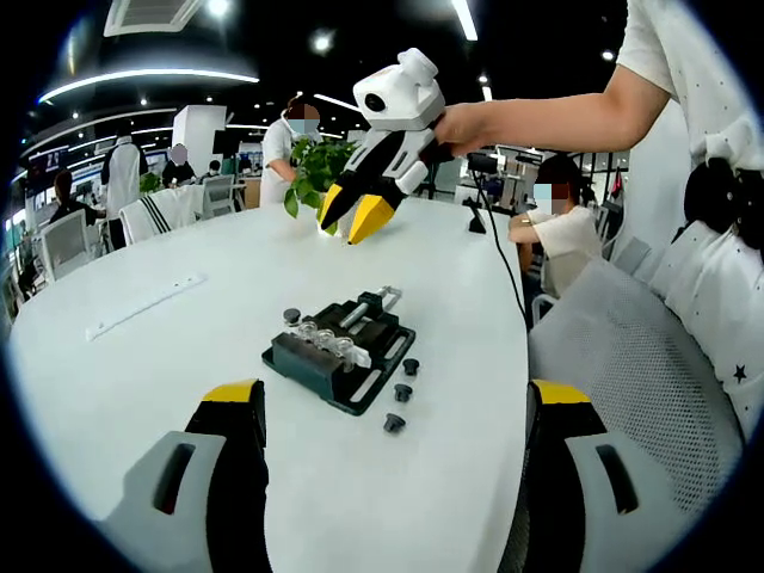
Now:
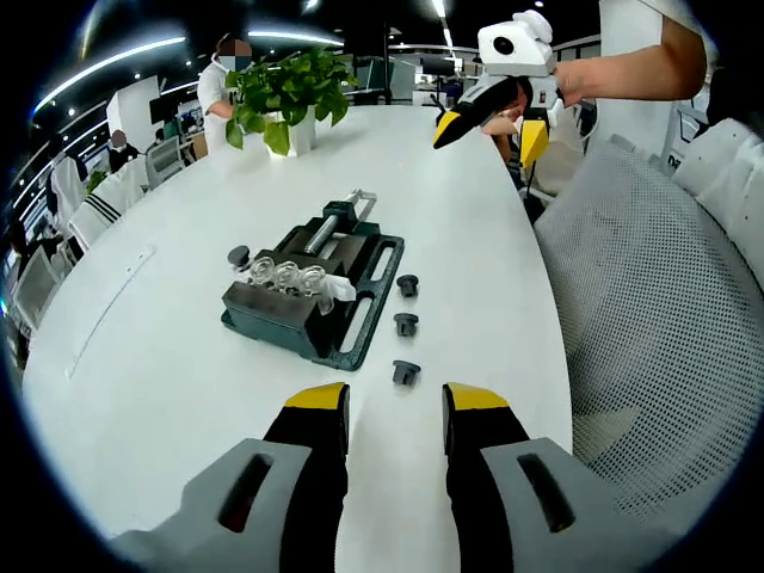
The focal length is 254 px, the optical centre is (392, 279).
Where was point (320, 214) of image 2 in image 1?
[355, 299]
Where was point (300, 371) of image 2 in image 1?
[316, 408]
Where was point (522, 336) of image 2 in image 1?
[492, 416]
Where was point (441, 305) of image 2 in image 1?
[433, 385]
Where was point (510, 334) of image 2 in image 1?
[482, 414]
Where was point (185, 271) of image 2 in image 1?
[232, 308]
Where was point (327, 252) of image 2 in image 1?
[355, 330]
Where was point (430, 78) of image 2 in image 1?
[474, 174]
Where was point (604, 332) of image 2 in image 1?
hidden
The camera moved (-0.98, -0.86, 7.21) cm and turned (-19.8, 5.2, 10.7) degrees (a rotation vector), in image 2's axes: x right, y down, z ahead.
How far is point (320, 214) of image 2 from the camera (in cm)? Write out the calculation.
Same point in image 1: (355, 299)
Lens distortion: small
With the camera's turn undone = (355, 299) rotated by (19.8, -5.2, -10.7) degrees = (326, 219)
Disparity in x = 326 - 320 = 6 px, too small to triangulate
Depth by eye ≈ 33.0 cm
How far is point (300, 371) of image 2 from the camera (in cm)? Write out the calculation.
Same point in image 1: (316, 408)
Lens distortion: too large to triangulate
Depth by eye ≈ 17.0 cm
